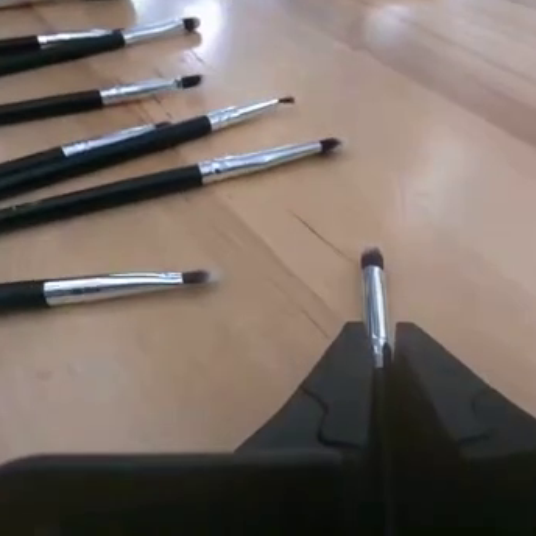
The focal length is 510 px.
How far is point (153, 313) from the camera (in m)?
0.116
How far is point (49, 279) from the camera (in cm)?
11.9
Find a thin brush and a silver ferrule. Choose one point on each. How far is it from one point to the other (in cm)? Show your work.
Thin brush: pixel (33, 295), depth ≈ 11.2 cm
Silver ferrule: pixel (231, 165), depth ≈ 15.2 cm
Gap in the image plane ≈ 5.2 cm
Depth gap = 15.2 − 11.2 = 4.0 cm
Total distance = √(gap in the image plane² + depth gap²) = √(5.2² + 4.0²) = 6.6 cm
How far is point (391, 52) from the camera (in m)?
0.225
